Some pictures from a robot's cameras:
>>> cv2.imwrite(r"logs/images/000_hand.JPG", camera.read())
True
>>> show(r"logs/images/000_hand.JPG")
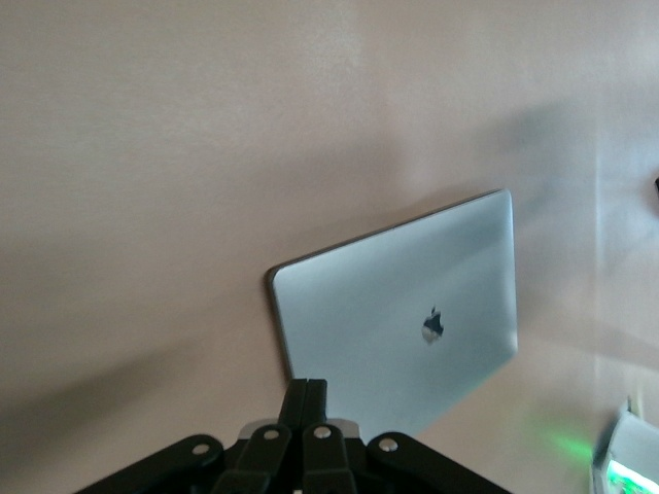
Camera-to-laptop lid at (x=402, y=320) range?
approximately 37.0 cm
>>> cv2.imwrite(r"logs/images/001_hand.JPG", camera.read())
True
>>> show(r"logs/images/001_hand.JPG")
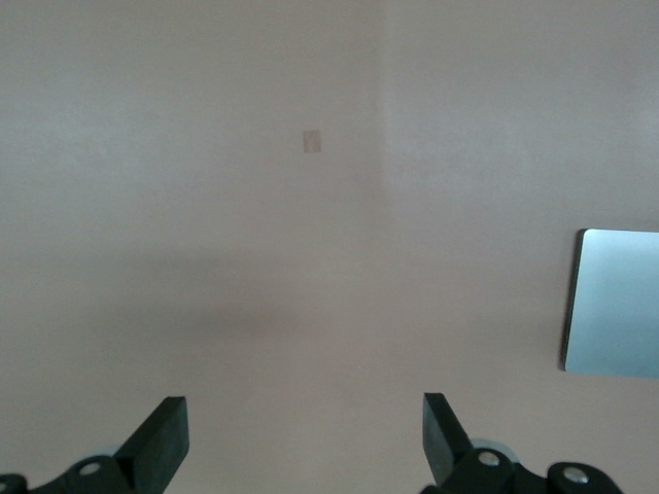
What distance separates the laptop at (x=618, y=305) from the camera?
approximately 55.9 cm
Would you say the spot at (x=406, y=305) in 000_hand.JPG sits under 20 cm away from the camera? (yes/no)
no
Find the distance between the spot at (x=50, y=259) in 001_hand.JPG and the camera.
approximately 57.6 cm
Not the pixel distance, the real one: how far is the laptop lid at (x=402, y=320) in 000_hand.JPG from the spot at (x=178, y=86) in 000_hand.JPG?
approximately 26.2 cm
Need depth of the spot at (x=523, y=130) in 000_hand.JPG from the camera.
approximately 46.3 cm
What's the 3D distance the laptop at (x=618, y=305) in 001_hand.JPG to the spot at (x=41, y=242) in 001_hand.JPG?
approximately 83.0 cm
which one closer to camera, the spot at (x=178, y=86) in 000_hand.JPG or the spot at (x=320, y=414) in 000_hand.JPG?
the spot at (x=320, y=414) in 000_hand.JPG
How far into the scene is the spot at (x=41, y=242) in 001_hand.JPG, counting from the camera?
approximately 57.2 cm
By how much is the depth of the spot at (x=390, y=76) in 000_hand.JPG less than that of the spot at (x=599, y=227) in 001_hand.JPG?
21.5 cm
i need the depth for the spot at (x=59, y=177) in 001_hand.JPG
approximately 55.8 cm
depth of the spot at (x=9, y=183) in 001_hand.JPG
approximately 56.1 cm
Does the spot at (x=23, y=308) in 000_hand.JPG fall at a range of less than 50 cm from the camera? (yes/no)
yes
